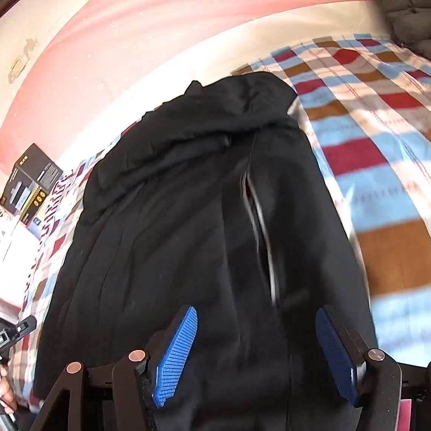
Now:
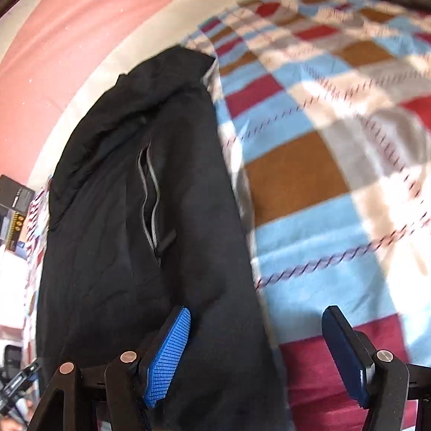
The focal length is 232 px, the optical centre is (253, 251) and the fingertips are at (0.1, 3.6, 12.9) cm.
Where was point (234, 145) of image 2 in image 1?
[343, 208]
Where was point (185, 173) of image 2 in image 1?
[316, 229]
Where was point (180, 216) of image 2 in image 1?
[319, 278]
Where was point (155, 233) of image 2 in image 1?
[275, 283]
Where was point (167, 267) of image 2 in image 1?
[292, 323]
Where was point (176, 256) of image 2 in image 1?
[307, 315]
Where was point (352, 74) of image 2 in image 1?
out of view
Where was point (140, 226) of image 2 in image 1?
[254, 270]
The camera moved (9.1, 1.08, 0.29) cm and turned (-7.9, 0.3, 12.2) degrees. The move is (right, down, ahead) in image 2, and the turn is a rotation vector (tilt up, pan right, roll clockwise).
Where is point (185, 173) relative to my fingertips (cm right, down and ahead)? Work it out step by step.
In image 1: (316, 229)
Lens distortion: small
With the camera's turn undone = (316, 229) rotated by (7.9, -0.3, -12.2) degrees = (307, 183)
Shift in x = 307 − 185 = 122 px
Pixels from centre = 307 − 253 = 54 px
Depth = (focal length × move right − pixels from centre × move ahead) ÷ shift = (232 × 9.1 − 54 × 0.29) ÷ 122 = (2111.2 − 15.66) ÷ 122 = 2095.54 ÷ 122 = 17.2 cm
Right of the camera ≈ -5.4 cm
Down from the camera ≈ -6.2 cm
From the fingertips = (right, down, depth) − fingertips = (-5.4, -6.2, 17.2) − (0.1, 3.6, 12.9) = (-5.5, -9.8, 4.3) cm
If I closed now, would that point be between the fingertips? no
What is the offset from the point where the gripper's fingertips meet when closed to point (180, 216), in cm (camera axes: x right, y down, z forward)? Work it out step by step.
In image 1: (319, 278)
Lens distortion: small
With the camera's turn undone = (319, 278) rotated by (7.9, -0.3, -12.2) degrees = (318, 232)
Shift in x = 318 − 180 = 138 px
Pixels from centre = 318 − 253 = 65 px
Depth = (focal length × move right − pixels from centre × move ahead) ÷ shift = (232 × 9.1 − 65 × 0.29) ÷ 138 = (2111.2 − 18.85) ÷ 138 = 2092.35 ÷ 138 = 15.2 cm
Right of the camera ≈ -5.0 cm
Down from the camera ≈ -2.4 cm
From the fingertips = (right, down, depth) − fingertips = (-5.0, -2.4, 15.2) − (0.1, 3.6, 12.9) = (-5.1, -6.0, 2.3) cm
If I closed now, would that point be between the fingertips? no
